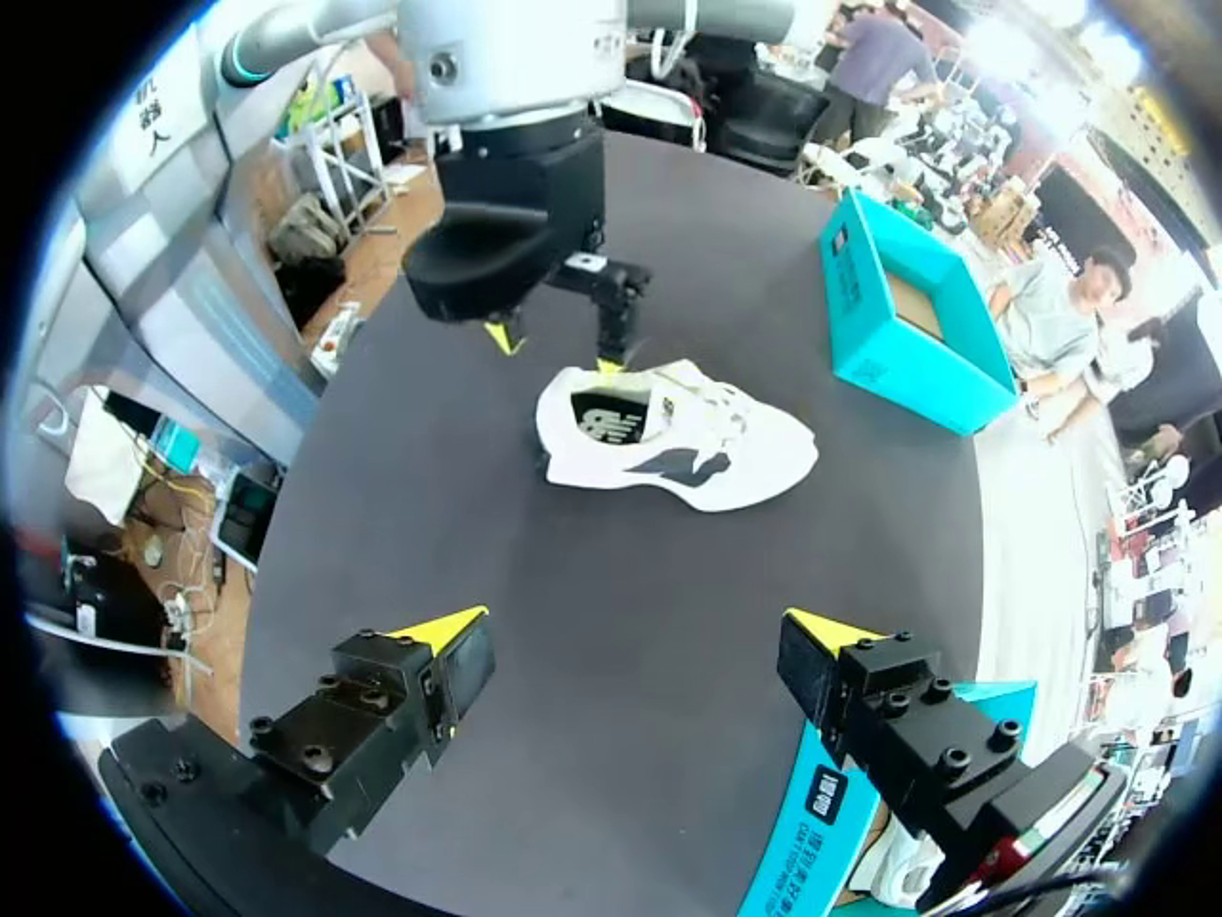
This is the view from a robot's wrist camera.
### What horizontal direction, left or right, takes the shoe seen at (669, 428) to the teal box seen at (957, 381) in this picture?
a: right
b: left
a: right

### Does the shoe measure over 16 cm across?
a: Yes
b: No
b: No

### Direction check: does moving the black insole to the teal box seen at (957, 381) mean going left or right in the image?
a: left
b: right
b: right

